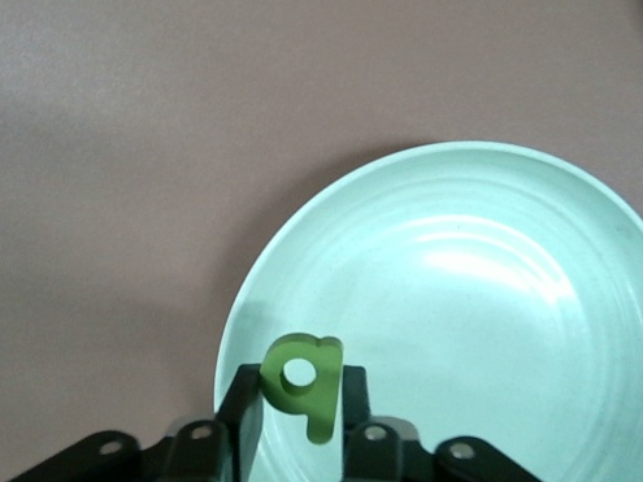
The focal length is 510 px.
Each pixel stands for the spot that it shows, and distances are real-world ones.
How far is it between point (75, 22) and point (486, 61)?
0.559 feet

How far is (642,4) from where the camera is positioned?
219 mm

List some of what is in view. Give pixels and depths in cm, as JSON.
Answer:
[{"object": "green plate", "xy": [511, 331], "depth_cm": 22.3}]

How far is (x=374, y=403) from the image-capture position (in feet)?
0.723

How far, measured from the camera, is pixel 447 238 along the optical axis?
8.47 inches

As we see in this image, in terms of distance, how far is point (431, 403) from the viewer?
22.3 centimetres

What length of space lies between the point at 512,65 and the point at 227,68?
12.3 centimetres

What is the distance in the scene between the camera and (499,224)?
214 millimetres

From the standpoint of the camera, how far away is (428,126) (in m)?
0.215

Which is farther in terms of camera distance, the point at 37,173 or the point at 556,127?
the point at 556,127

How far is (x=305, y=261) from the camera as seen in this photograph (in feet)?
0.669

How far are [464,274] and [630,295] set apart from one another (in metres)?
0.073

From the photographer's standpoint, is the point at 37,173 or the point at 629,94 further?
the point at 629,94

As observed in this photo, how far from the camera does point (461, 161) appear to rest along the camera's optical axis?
0.194 metres

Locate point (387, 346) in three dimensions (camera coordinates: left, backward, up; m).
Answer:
(-0.029, -0.219, -0.045)

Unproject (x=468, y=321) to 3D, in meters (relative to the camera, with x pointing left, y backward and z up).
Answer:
(-0.065, -0.221, -0.035)

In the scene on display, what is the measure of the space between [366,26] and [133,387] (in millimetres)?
180
